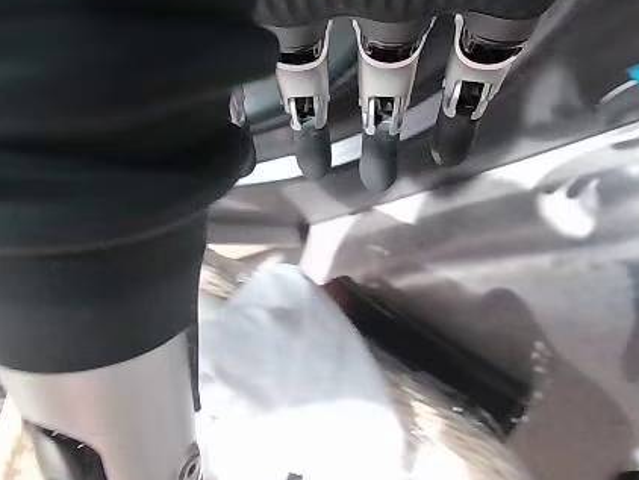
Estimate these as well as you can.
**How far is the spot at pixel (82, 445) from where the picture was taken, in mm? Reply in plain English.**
The spot at pixel (82, 445) sits 71mm from the camera.

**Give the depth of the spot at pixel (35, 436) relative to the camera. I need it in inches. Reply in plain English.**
The estimated depth of the spot at pixel (35, 436) from the camera is 2.8in.

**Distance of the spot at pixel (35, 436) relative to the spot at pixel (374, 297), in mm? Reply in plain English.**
The straight-line distance between the spot at pixel (374, 297) and the spot at pixel (35, 436) is 652mm.

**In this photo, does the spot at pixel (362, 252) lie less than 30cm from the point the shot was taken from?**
No

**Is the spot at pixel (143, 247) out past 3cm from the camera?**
Yes

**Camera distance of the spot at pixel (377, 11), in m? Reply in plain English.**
The estimated depth of the spot at pixel (377, 11) from the camera is 0.084m.

